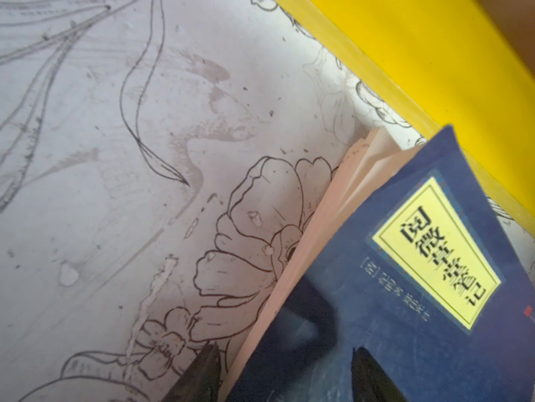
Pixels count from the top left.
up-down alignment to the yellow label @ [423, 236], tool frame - 2.7 centimeters up.
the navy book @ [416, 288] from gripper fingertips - 7.3 centimeters.
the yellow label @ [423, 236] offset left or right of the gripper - 6.8 centimeters to the right.
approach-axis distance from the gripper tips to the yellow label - 4.1 centimeters.
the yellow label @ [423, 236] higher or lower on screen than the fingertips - Higher.
